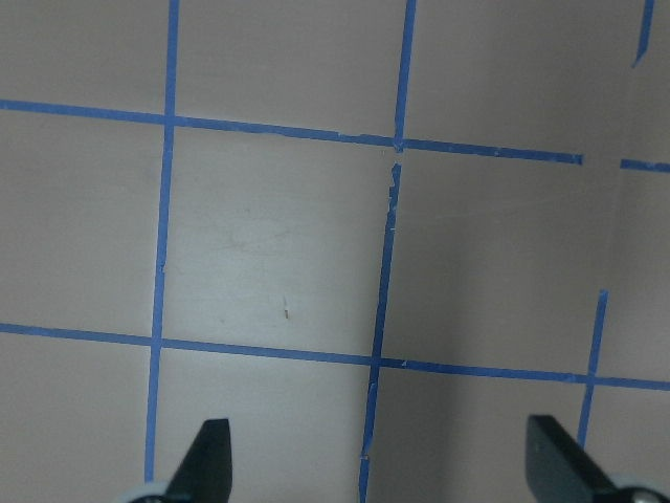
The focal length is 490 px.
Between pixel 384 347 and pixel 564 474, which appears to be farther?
pixel 384 347

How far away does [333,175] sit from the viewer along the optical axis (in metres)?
0.507

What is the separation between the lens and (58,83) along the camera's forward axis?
49.3cm

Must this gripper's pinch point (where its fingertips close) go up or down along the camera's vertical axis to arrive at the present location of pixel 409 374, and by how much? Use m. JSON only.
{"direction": "down", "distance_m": 0.075}

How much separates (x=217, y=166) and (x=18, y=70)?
22.2cm

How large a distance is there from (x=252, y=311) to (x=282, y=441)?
150mm

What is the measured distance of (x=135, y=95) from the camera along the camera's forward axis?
49.6cm

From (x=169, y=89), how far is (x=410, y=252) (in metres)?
0.301

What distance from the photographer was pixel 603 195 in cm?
51.2

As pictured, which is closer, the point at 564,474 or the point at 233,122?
the point at 564,474

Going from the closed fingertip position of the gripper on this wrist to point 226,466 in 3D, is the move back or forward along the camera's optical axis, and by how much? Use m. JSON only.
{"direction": "back", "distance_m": 0.020}

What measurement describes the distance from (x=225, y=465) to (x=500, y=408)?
46.3 centimetres

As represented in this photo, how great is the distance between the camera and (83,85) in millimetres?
494

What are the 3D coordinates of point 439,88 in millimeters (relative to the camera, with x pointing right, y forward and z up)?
(104, 498, 169)

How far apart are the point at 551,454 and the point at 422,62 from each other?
0.445 metres

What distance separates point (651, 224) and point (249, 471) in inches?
20.18

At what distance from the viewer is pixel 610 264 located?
0.520m

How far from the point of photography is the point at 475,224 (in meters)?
0.514

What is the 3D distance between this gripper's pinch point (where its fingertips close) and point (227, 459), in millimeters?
48

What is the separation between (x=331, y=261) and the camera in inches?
20.36

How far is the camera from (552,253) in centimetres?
51.8

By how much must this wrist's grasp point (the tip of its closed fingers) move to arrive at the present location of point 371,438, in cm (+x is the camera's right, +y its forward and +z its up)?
(2.4, 37.9, -14.8)

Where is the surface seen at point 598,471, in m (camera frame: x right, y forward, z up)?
(0.061, 0.113, -0.051)

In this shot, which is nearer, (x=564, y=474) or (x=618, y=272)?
(x=564, y=474)

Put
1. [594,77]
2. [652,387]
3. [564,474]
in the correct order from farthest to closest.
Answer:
[652,387] > [594,77] > [564,474]

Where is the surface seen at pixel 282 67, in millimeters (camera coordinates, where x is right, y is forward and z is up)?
(-57, 494, 189)

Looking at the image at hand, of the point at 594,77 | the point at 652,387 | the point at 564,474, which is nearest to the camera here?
the point at 564,474
